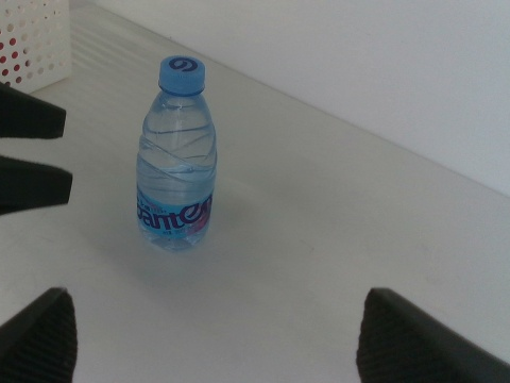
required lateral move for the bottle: left
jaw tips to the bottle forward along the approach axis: 231 millimetres
